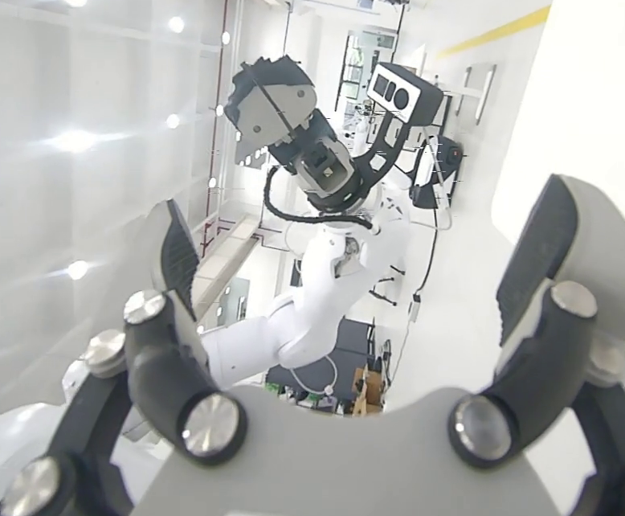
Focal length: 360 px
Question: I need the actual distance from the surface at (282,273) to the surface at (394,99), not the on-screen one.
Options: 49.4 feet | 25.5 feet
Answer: 25.5 feet

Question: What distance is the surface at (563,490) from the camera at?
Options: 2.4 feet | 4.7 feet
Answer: 4.7 feet

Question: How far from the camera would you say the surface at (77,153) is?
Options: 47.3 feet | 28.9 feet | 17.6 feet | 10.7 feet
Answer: 17.6 feet

